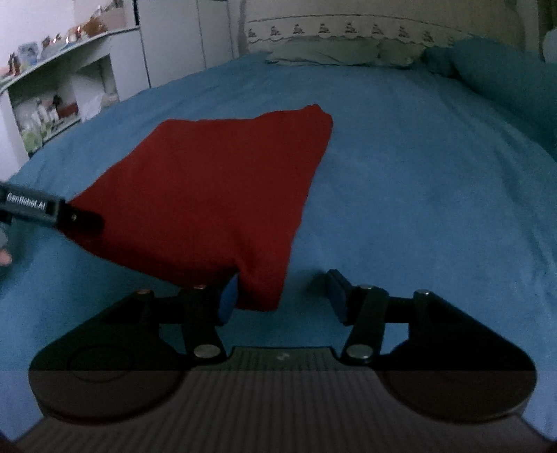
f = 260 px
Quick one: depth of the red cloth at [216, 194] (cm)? 17.4 centimeters from the camera.
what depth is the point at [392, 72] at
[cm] 85.7 centimeters, roughly.
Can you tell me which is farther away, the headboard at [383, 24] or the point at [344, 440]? My answer is the headboard at [383, 24].
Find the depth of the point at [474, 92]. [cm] About 65.9 centimeters from the camera.
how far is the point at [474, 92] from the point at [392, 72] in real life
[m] Just about 0.346 meters.
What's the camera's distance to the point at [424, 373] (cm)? The depth is 4.5 centimeters.
